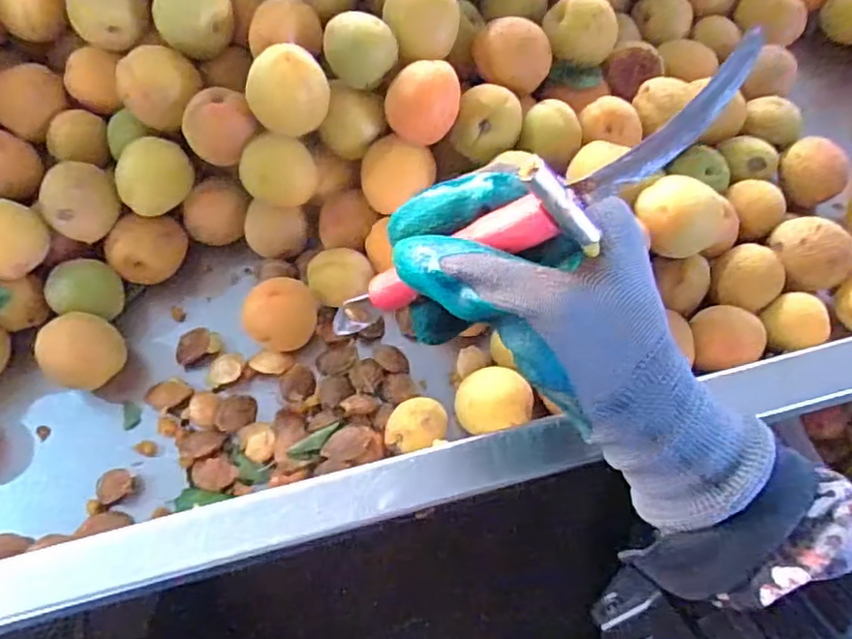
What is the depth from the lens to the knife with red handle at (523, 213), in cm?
23.2
